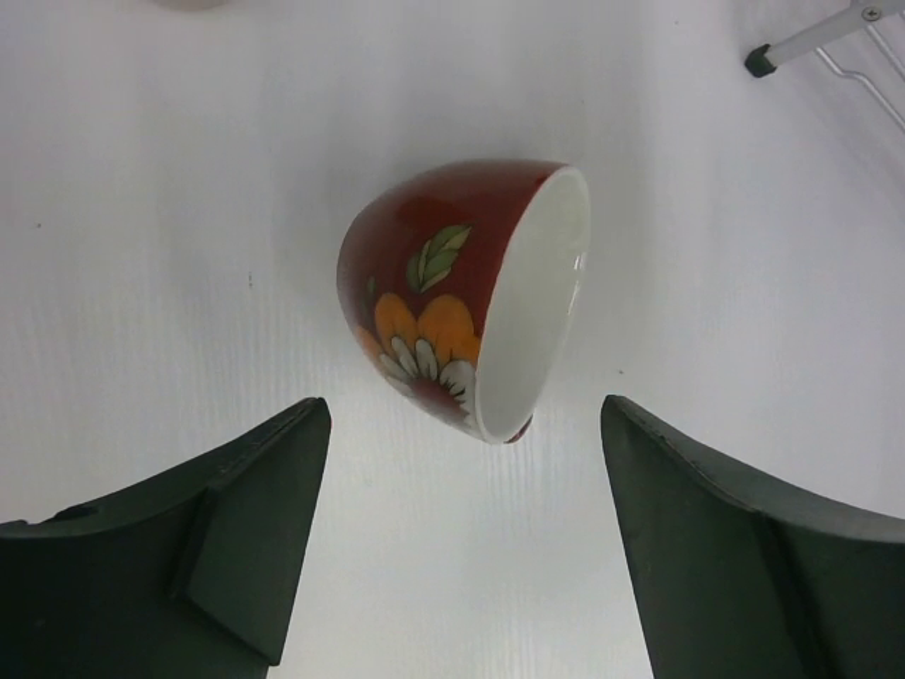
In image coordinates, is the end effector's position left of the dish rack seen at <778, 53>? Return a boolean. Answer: True
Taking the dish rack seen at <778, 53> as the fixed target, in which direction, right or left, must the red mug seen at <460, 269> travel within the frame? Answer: right
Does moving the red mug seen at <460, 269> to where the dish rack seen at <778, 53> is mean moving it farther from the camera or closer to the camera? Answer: farther
